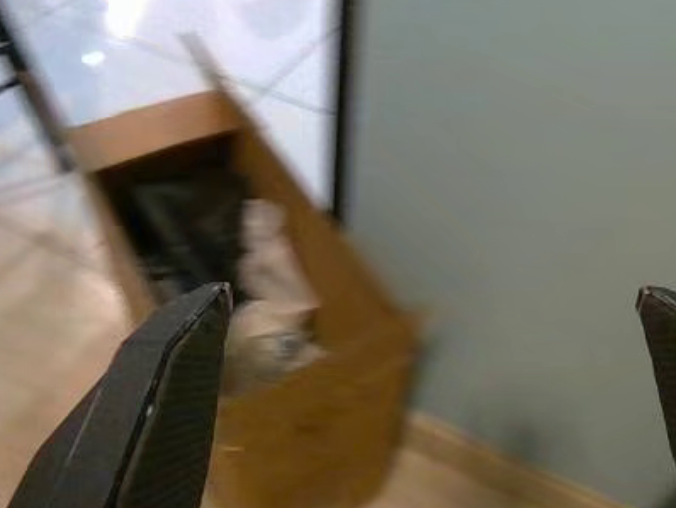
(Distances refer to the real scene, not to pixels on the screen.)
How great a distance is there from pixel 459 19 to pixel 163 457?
0.388 m

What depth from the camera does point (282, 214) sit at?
769 mm

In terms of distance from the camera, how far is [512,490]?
0.795 metres

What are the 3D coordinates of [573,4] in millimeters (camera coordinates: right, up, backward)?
(133, 141, -370)

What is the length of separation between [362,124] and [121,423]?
46.2 cm

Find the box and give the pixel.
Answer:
(294, 381)

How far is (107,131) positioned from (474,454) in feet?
1.868

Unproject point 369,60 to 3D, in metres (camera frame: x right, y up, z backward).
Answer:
(0.022, 0.137, -0.477)

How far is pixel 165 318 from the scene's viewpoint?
0.098 m

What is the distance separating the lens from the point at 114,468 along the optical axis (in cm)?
7.3

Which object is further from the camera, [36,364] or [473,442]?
[36,364]

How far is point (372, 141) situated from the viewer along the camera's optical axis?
528 mm

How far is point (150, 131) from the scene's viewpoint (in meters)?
0.816

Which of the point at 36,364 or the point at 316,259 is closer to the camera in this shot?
the point at 316,259

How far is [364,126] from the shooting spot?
20.57 inches

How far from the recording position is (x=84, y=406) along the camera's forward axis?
8.2 centimetres

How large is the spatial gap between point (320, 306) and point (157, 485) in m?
0.669
